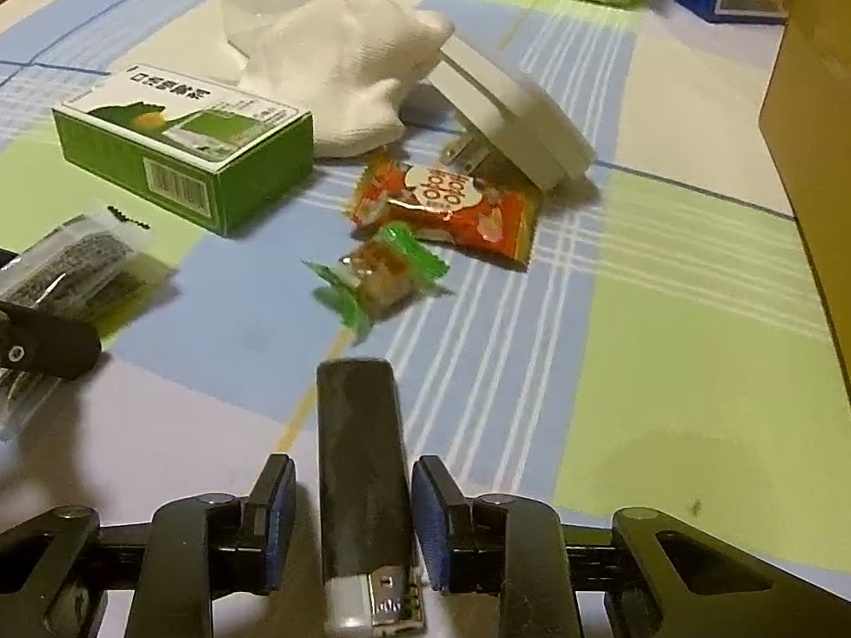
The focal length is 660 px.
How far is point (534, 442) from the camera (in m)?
0.182
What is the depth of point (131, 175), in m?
0.262
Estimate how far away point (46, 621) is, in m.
0.060
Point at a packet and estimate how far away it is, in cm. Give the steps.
Location: (448, 206)
Edge pixels: (356, 189), (534, 227)
Size in pixels = sqrt((534 - 356)**2 + (227 - 189)**2) = 182 px
True size ~ 6.9 cm
Depth = focal length * true size / size in pixels = 660 * 6.9 / 182 = 25.0 cm
